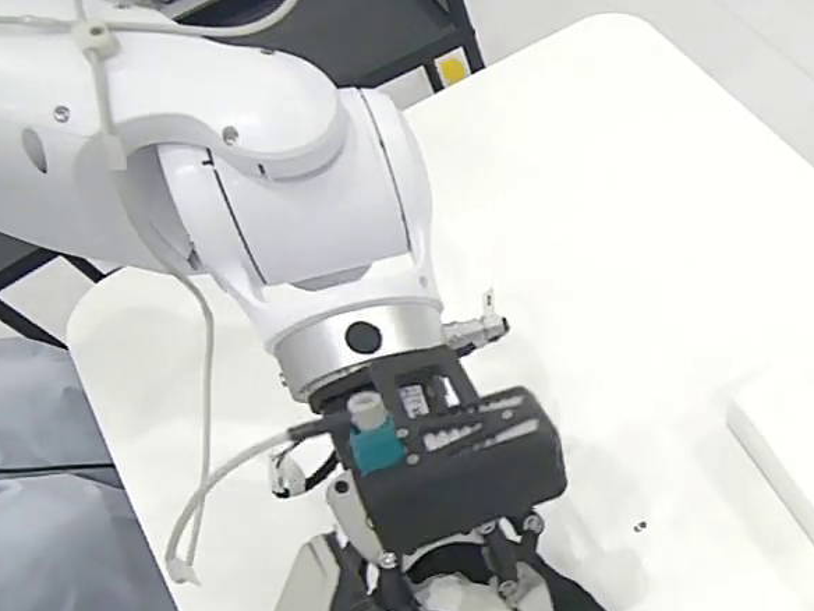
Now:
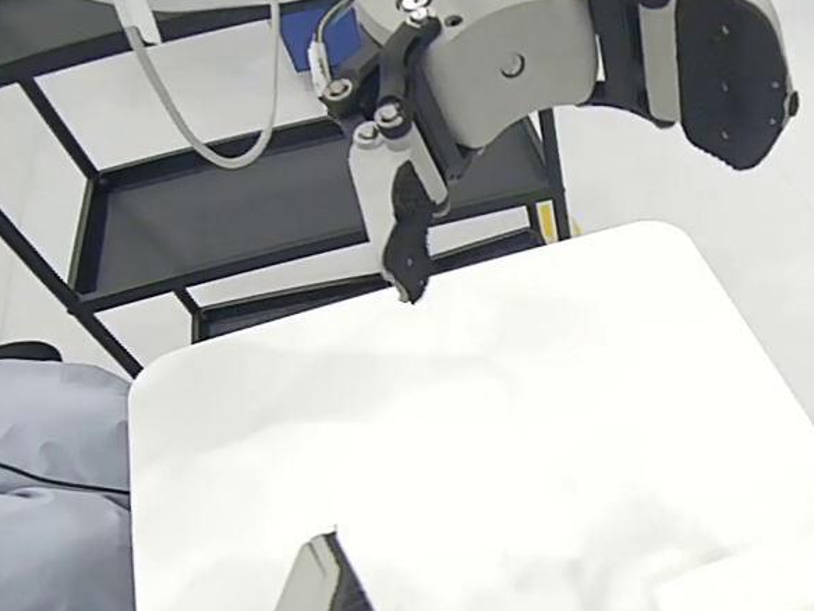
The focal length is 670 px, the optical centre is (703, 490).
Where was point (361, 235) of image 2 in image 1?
hidden
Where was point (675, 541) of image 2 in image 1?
[733, 352]
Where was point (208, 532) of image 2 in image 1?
[209, 463]
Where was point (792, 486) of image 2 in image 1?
out of view
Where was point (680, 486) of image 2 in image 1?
[721, 293]
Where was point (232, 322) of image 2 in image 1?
hidden
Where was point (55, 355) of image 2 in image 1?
out of view
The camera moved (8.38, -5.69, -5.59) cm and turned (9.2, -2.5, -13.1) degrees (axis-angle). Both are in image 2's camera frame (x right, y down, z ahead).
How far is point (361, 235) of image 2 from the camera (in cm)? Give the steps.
Match in image 1: hidden, so can't triangulate
Depth by eye: about 102.8 cm
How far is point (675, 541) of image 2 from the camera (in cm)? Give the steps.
Match in image 1: (733, 352)
Lens distortion: small
With the camera's turn undone = (733, 352) rotated by (-9.2, 2.5, 13.1) degrees = (779, 474)
Disparity in x = 779 - 675 = 104 px
Pixels from centre = 779 - 703 = 76 px
Depth = (focal length * move right - pixels from centre * move ahead) / disparity = (670 * 8.38 - 76 * (-5.59)) / 104 = (5614.6 - (-424.84)) / 104 = 6039.44 / 104 = 58.1 cm
